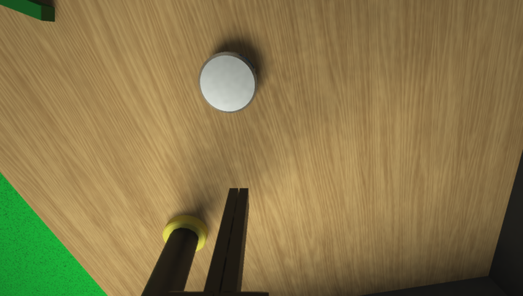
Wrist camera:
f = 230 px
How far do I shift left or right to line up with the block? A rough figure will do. Left: 28cm
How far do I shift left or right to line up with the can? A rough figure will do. Left: 4cm
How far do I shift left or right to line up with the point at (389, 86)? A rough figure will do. Right: 21cm
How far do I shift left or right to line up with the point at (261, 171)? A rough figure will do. Right: 1cm
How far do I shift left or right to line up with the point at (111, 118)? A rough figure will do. Left: 24cm
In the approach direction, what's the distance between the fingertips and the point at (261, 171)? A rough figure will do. 25cm
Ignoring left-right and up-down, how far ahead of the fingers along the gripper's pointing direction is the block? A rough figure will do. 22cm
